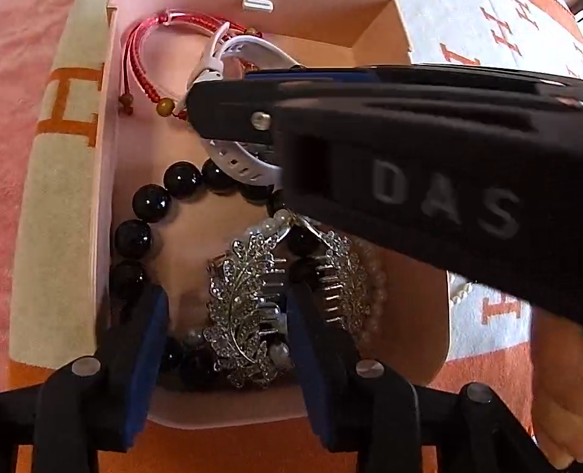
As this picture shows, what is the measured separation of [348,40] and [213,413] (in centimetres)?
19.2

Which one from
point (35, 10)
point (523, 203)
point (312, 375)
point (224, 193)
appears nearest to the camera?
point (523, 203)

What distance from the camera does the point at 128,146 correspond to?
0.144m

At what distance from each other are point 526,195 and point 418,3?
11.00 inches

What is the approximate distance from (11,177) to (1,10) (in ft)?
0.606

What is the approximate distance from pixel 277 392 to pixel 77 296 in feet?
0.284

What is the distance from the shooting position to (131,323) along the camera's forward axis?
9.3cm

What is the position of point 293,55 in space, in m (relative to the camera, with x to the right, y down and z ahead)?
(0.003, -0.094, 0.182)

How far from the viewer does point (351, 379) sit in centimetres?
8.0

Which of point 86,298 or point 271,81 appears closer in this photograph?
point 271,81

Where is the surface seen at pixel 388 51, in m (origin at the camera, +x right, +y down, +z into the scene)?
(0.051, -0.089, 0.167)

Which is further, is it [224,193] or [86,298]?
[224,193]

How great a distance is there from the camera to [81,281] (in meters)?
0.133

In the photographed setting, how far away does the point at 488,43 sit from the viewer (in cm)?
26.7

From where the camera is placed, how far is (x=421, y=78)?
4.10 inches

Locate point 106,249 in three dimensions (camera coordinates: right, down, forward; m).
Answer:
(-0.063, 0.005, 0.118)

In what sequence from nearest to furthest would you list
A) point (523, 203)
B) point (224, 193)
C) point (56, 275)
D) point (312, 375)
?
point (523, 203)
point (312, 375)
point (56, 275)
point (224, 193)

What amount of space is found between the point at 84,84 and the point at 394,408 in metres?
0.171

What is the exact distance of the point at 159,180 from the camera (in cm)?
14.7

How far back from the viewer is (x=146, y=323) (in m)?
0.094

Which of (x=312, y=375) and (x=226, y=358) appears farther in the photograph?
(x=226, y=358)

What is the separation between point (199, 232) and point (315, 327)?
0.073 metres

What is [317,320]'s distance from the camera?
10.2 centimetres
